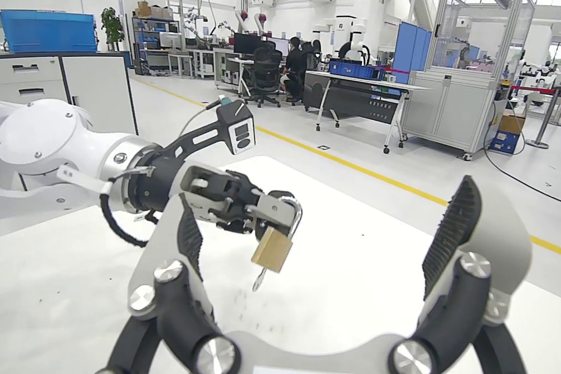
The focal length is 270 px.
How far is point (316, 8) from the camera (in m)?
6.688
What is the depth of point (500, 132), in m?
3.431
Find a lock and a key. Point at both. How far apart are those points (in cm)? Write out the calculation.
Lock: pixel (271, 253), depth: about 24.5 cm
Key: pixel (259, 281), depth: about 35.4 cm
Offset in the image plane: about 7.9 cm
Depth offset = 35.4 - 24.5 = 10.9 cm
Distance = sqrt(offset in the image plane^2 + depth offset^2) = sqrt(7.9^2 + 10.9^2) = 13.5 cm
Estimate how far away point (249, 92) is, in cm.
548.2
